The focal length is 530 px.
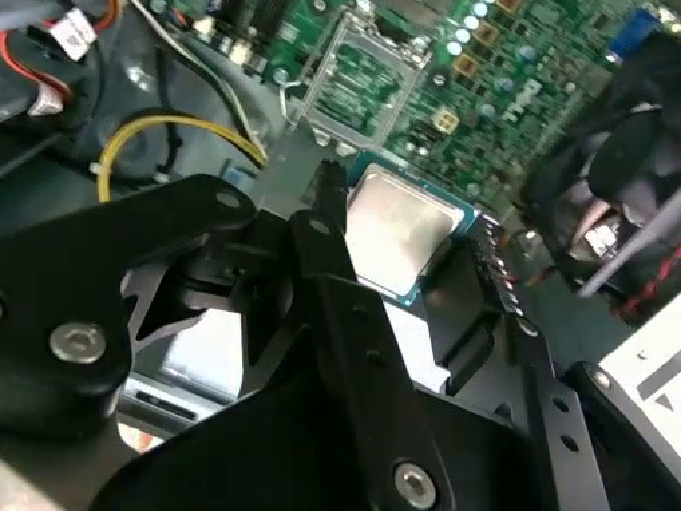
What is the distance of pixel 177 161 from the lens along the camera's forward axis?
0.338 m

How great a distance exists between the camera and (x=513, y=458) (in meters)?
0.083

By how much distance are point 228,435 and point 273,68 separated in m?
0.264

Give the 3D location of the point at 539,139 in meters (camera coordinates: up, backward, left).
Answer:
(0.068, -0.307, -0.117)

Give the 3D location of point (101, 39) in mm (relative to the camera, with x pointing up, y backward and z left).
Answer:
(121, -298, 134)

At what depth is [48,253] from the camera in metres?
0.076

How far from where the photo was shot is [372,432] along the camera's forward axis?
66 mm

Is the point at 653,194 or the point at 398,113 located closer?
the point at 653,194

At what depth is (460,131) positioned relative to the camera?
0.307 meters

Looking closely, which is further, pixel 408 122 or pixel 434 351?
pixel 408 122

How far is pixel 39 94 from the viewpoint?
0.255 meters

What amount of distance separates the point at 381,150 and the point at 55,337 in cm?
26.9

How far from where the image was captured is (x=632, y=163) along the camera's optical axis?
0.200 metres

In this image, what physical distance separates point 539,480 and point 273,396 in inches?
1.57

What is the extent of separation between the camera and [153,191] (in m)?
0.099

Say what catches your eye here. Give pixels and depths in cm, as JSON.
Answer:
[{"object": "cpu", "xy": [396, 222], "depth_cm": 14.7}, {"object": "black fan", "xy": [638, 170], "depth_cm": 19.7}]

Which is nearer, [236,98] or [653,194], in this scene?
[653,194]

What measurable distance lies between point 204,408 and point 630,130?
0.208m
